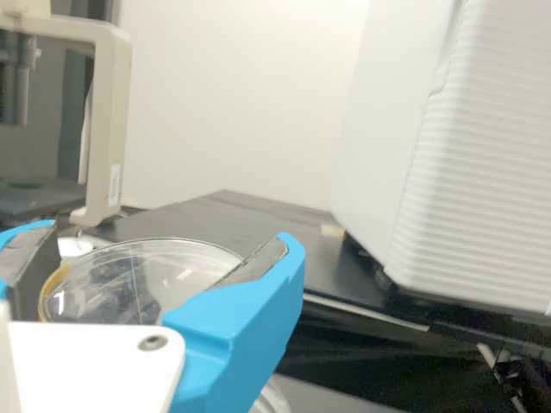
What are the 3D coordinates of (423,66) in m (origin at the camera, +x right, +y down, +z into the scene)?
(0.138, -0.131, 0.366)

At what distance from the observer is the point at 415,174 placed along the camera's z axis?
34.0 centimetres

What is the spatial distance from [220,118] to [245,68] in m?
0.143

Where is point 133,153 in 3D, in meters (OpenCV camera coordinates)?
(-0.395, -0.148, 1.089)

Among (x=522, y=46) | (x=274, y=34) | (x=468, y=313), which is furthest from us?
(x=274, y=34)

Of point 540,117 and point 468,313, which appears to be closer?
point 540,117

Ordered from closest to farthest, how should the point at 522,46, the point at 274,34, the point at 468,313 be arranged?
the point at 522,46, the point at 468,313, the point at 274,34

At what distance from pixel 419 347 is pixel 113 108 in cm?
62.1

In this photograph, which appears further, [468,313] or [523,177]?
[468,313]

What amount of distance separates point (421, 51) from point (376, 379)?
18.26 inches

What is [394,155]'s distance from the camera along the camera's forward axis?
40.5cm

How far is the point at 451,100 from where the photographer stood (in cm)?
31.4

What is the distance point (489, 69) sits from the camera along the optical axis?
1.005 feet

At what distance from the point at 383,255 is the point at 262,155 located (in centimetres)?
68.0

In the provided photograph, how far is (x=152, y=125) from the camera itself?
106.7 centimetres

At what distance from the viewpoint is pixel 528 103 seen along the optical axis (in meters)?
0.308

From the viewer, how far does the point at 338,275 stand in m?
0.488

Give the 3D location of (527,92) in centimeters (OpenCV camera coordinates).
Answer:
(19.8, -8.9, 30.7)

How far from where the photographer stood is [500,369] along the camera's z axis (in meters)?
0.641

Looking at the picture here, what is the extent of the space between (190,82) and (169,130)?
0.138 meters

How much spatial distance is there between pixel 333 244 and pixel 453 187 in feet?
1.067

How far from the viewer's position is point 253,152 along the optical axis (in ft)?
3.395

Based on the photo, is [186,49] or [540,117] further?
[186,49]
